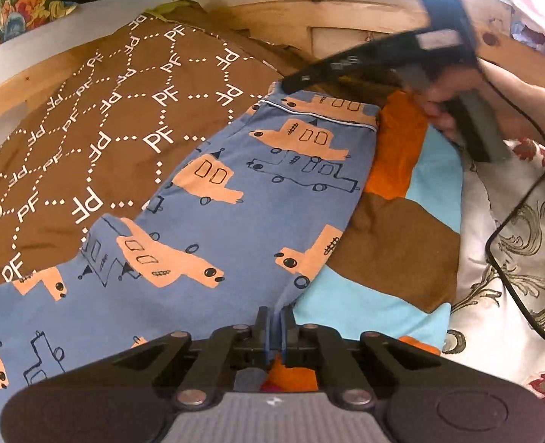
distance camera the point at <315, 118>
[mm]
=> approximately 291 millimeters
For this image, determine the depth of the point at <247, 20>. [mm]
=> approximately 449 millimeters
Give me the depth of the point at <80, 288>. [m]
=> approximately 0.173 meters
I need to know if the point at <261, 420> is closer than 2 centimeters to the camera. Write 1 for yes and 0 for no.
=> 0
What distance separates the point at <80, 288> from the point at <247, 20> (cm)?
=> approximately 52.8 centimeters
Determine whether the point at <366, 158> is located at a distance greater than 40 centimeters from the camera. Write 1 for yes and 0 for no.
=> 0
